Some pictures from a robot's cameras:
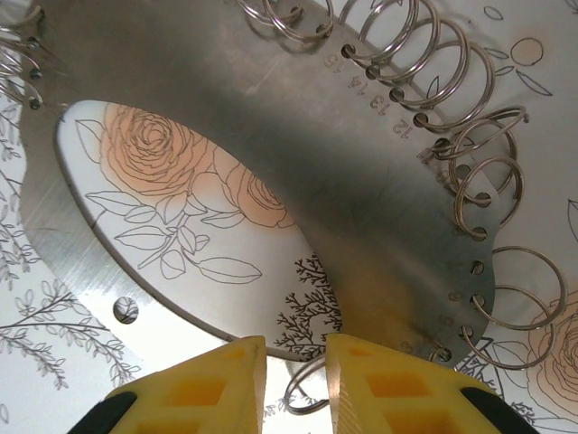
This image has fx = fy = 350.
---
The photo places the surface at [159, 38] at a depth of eleven centimetres.
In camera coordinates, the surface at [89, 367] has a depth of twelve centimetres.
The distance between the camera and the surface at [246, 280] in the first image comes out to eleven centimetres.
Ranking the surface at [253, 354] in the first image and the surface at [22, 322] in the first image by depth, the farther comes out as the surface at [22, 322] in the first image.
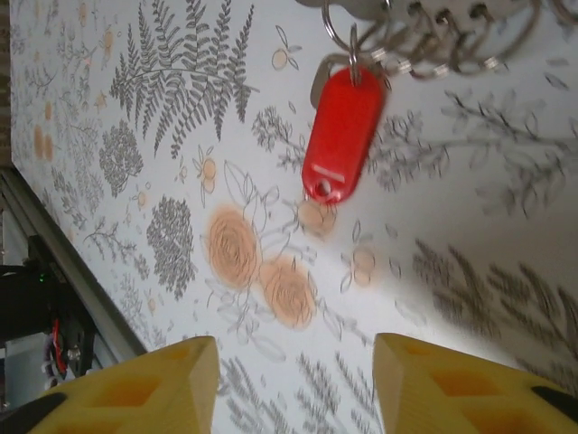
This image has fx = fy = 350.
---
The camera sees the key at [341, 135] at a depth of twelve centimetres.
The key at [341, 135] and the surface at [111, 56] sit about twenty-two centimetres from each other.
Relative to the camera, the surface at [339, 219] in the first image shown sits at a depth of eleven centimetres.
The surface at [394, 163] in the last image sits eleven centimetres from the camera.
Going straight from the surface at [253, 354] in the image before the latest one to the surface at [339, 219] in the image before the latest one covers five centimetres.
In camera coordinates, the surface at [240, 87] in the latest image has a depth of sixteen centimetres.
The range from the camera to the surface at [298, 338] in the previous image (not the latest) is eleven centimetres.
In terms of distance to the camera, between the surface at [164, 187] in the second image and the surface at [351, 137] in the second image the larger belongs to the surface at [164, 187] in the second image.
